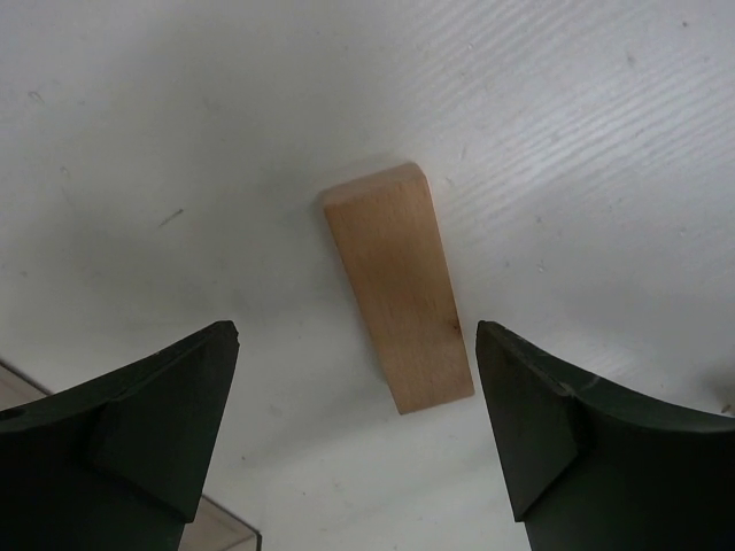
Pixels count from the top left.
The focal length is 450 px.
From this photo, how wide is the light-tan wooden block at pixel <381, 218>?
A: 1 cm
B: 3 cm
B
